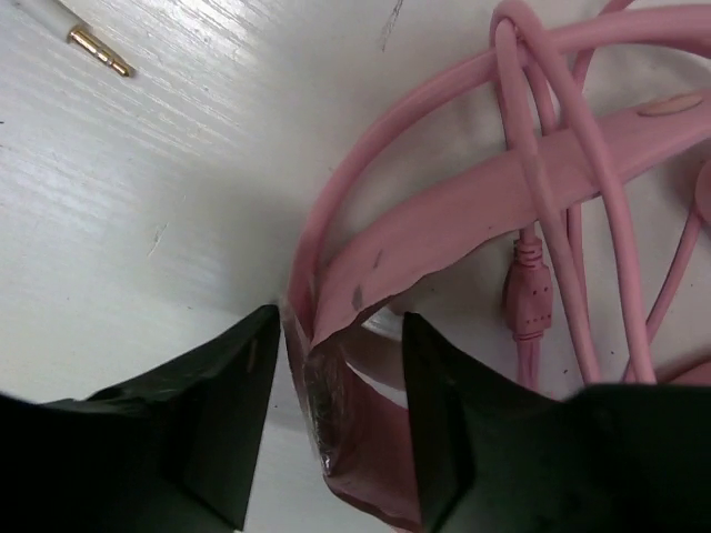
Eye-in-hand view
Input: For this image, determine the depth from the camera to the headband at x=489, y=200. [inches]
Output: 3.9 inches
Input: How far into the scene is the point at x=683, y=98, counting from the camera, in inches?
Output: 3.7 inches
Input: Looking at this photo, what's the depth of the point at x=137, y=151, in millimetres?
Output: 124 millimetres
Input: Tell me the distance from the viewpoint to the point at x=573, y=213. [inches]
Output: 5.7 inches
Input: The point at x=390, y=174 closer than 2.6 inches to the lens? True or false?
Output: false
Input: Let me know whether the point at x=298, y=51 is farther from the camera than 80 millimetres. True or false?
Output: true
